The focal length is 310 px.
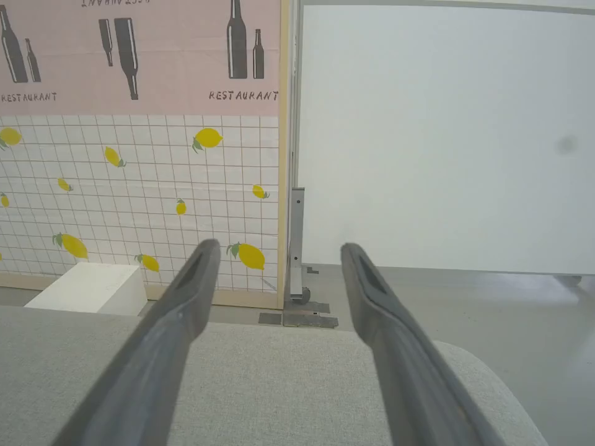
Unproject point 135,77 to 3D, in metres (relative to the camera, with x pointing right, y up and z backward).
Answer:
(-0.415, 0.375, -0.745)

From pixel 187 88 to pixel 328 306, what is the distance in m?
0.790

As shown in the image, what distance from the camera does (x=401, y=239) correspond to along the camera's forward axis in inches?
43.74

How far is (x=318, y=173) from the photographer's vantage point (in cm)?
101.9

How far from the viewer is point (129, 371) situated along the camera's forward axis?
0.060 meters

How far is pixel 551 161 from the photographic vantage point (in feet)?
3.247

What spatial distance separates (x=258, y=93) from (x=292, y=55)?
131mm

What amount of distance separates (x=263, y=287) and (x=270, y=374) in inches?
24.61

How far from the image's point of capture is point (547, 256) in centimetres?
112.7

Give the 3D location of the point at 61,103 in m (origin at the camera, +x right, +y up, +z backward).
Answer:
(-0.644, 0.328, -0.770)

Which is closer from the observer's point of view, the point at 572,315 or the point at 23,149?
the point at 23,149

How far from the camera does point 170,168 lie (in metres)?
0.842

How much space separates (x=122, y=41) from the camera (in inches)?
27.96

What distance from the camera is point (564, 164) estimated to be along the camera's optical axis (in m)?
0.993

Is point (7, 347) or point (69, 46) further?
point (69, 46)

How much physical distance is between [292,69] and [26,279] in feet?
3.897

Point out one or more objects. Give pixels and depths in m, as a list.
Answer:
- wheeled whiteboard (468, 136): 0.963 m
- white block (89, 287): 0.866 m
- lemon-patterned tile panel (77, 198): 0.886 m

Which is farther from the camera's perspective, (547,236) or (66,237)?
(547,236)
